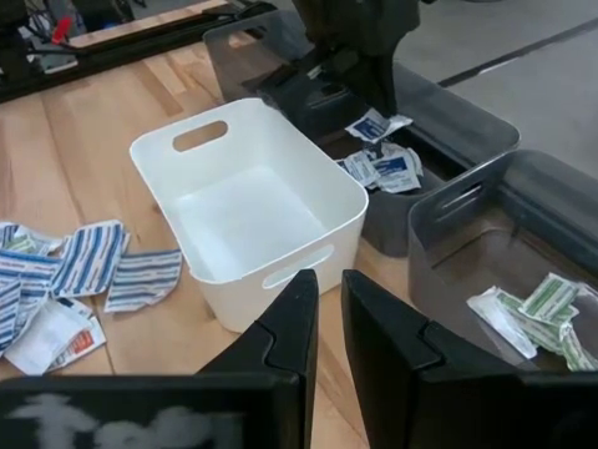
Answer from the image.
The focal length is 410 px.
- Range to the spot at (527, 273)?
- 12.9 inches, roughly.
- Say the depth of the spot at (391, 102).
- That's 14.9 inches.
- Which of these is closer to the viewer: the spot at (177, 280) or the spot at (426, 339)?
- Going with the spot at (426, 339).
